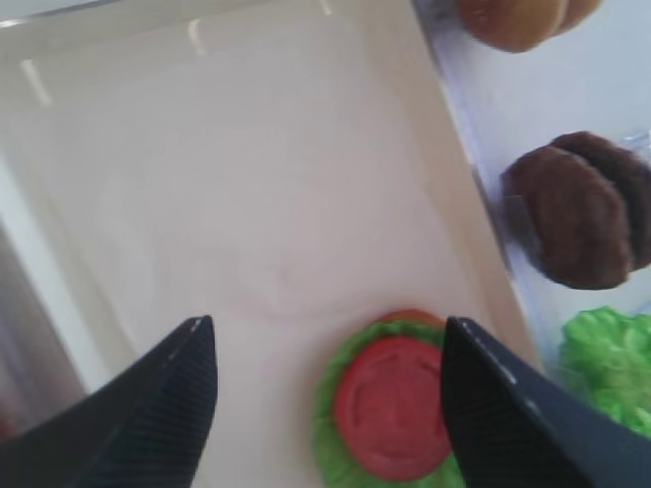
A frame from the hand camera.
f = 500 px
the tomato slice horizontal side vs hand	right
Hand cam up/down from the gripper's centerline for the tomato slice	down
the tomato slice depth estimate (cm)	28
